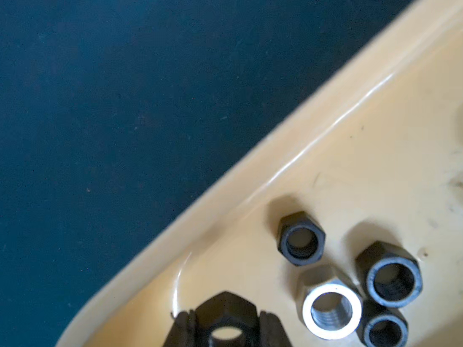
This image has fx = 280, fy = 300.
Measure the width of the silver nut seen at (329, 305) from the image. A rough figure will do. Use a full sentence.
Measured across, the silver nut seen at (329, 305) comes to 2 cm.
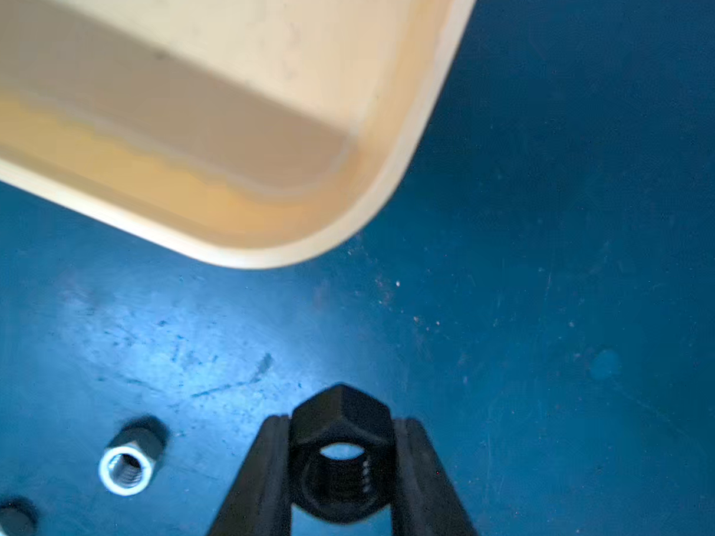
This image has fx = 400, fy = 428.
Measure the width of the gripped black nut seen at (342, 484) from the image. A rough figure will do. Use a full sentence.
Measured across, the gripped black nut seen at (342, 484) comes to 2 cm.
